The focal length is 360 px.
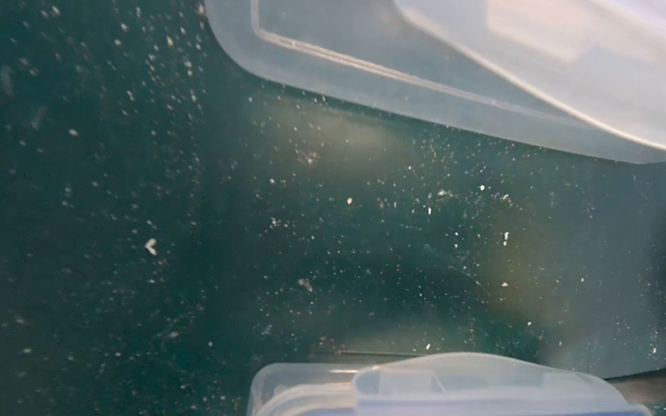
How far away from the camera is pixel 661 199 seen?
190 millimetres

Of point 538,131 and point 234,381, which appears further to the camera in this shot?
point 538,131

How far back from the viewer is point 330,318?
123 mm

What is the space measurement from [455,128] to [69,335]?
140mm

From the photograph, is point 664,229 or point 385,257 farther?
point 664,229

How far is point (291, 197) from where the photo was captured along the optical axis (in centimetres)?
12.1

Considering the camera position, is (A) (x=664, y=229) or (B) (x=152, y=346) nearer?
(B) (x=152, y=346)

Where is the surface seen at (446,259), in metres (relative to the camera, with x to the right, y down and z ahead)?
(0.046, 0.020, 0.140)

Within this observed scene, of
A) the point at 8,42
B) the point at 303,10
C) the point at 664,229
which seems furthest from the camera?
the point at 664,229

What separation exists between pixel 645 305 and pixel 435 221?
0.155m

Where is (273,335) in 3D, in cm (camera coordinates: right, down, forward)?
(-1.9, 4.0, 11.7)

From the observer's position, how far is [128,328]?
10.4 centimetres

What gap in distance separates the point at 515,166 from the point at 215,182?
122 mm

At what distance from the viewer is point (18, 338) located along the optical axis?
0.096 meters

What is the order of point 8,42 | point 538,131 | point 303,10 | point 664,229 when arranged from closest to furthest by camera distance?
point 8,42 → point 303,10 → point 538,131 → point 664,229

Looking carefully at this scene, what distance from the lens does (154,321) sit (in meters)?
0.106

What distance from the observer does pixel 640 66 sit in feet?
0.210

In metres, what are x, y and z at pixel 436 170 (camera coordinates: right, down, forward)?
(0.041, -0.013, 0.140)

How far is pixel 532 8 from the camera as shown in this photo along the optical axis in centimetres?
5.5

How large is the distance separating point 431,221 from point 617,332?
13.8cm

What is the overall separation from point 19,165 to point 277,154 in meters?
0.063

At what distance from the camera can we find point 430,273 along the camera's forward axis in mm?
137
